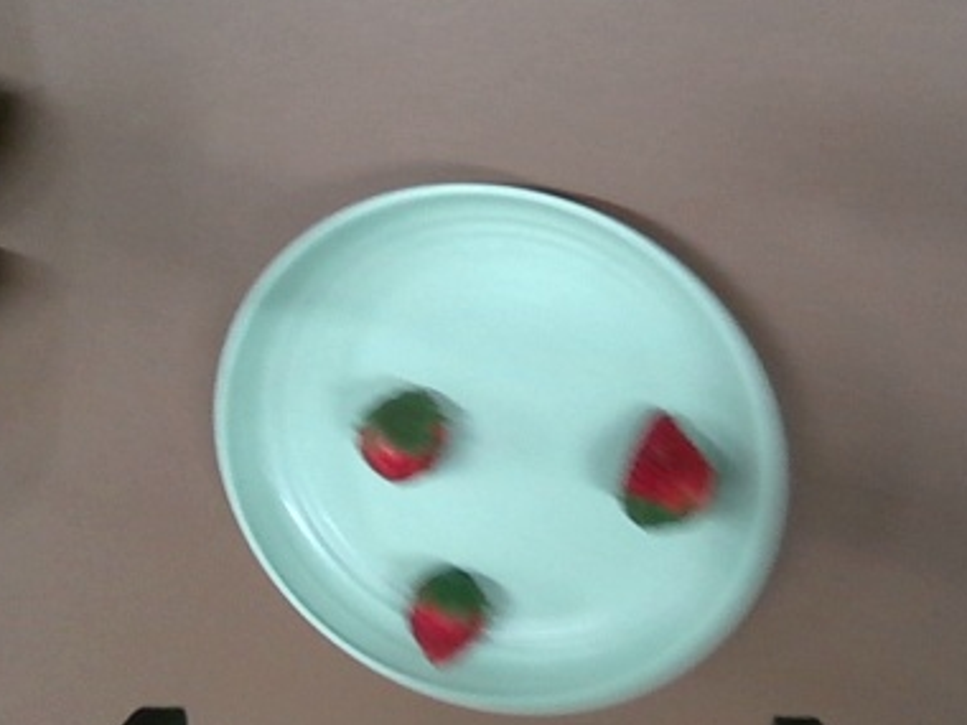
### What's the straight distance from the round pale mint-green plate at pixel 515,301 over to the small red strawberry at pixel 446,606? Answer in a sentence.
Measured point to point, the round pale mint-green plate at pixel 515,301 and the small red strawberry at pixel 446,606 are 0.117 meters apart.

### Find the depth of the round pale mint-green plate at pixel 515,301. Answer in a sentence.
From the lens, the round pale mint-green plate at pixel 515,301 is about 0.342 meters away.

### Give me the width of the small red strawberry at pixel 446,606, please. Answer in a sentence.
The small red strawberry at pixel 446,606 has a width of 0.030 meters.

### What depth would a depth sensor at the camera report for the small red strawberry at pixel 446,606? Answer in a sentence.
Along the camera's viewing axis, the small red strawberry at pixel 446,606 is 0.367 meters out.

